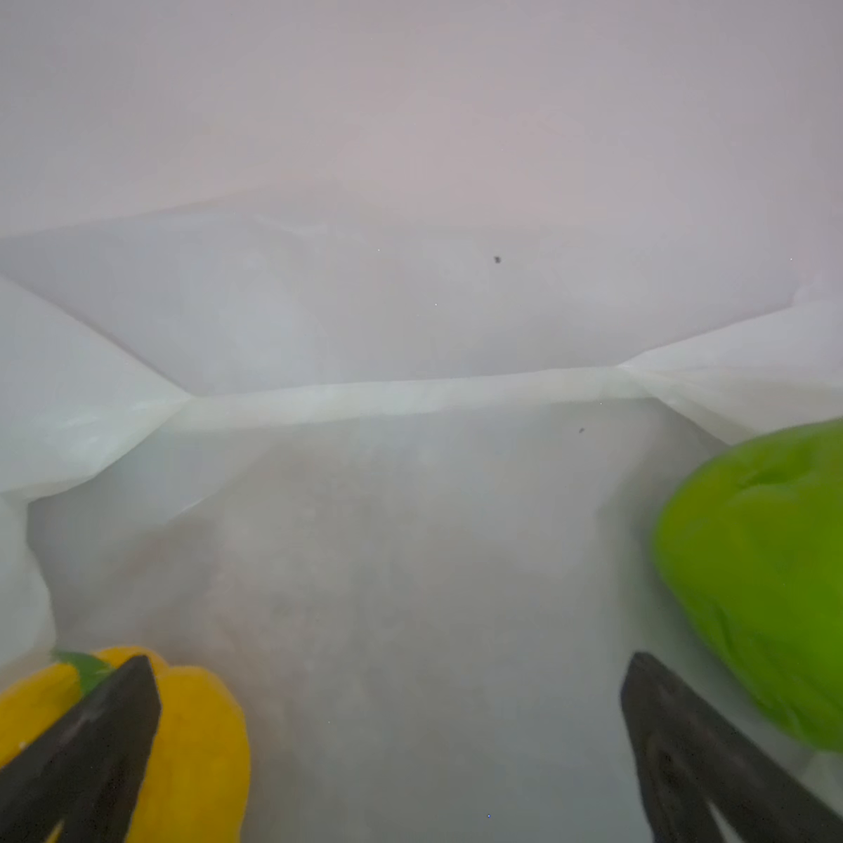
When laying out callouts, which side of the green fruit at column 834, row 557, right or left, is nearer the gripper?
Answer:
Left.
If the green fruit at column 834, row 557 stays put and the round yellow fruit at column 197, row 777 is nudged sideways toward it, is the round yellow fruit at column 197, row 777 nudged left or right?
Answer:
Right.
